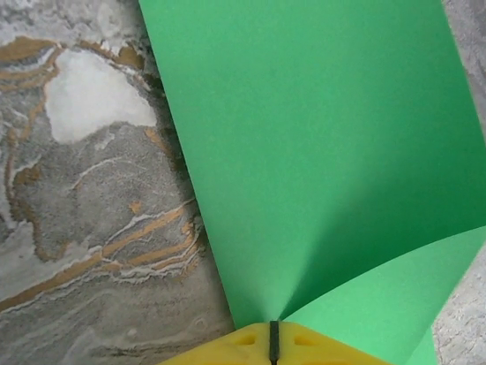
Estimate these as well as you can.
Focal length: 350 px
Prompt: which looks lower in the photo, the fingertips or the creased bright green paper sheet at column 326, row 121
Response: the fingertips

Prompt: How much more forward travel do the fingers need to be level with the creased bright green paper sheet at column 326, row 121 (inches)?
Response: 1.4

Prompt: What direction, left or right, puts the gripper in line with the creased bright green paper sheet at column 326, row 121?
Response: right

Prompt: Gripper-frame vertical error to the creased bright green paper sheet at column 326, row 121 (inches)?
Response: up by 2.0

